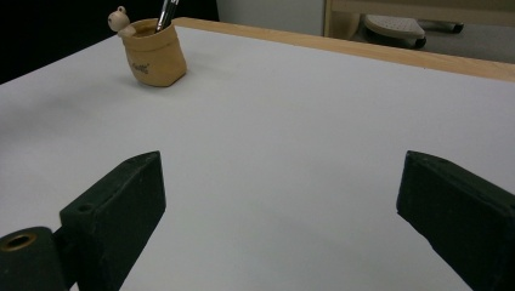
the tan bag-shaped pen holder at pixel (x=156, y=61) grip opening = 3 in
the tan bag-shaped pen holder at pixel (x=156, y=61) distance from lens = 14 in
